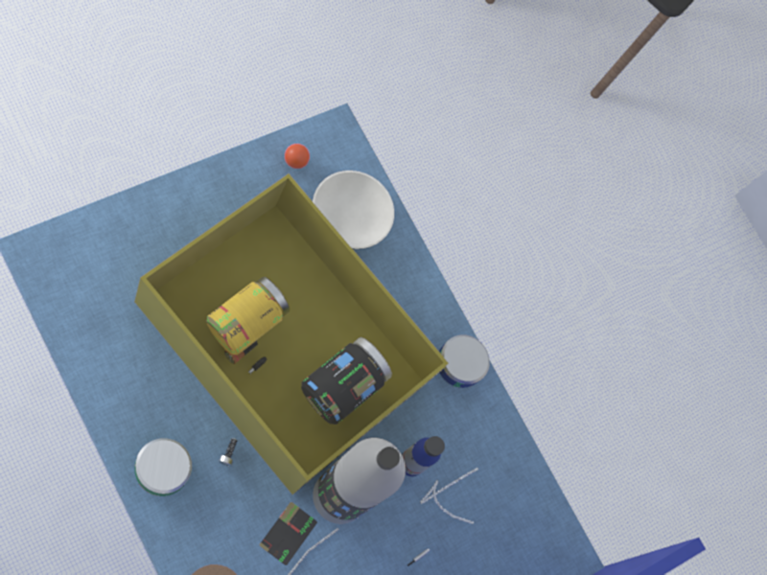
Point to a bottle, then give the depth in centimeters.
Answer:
(359, 481), 183.8 centimeters

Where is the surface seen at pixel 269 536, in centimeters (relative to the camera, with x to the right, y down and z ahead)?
(-17.7, 38.7, 202.9)

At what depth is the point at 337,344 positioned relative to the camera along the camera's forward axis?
215.6cm

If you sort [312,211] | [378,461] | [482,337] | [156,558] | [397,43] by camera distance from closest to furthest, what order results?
[378,461] → [156,558] → [312,211] → [482,337] → [397,43]

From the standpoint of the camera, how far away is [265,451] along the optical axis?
2.031m

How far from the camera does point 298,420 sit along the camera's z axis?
2.098 meters

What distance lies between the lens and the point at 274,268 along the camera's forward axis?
2171 millimetres

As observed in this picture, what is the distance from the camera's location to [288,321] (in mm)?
2147

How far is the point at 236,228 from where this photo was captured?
2.143 meters

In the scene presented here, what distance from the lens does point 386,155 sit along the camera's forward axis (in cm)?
327.7

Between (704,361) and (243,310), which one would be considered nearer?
(243,310)

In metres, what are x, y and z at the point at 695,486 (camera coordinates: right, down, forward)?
(0.765, 0.488, 3.198)

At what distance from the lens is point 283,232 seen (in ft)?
7.205

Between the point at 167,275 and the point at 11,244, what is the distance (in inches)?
9.97

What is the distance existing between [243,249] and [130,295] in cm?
20.2

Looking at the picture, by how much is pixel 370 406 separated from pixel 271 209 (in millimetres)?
374

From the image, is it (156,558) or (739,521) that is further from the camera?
(739,521)

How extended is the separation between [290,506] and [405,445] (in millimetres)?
218
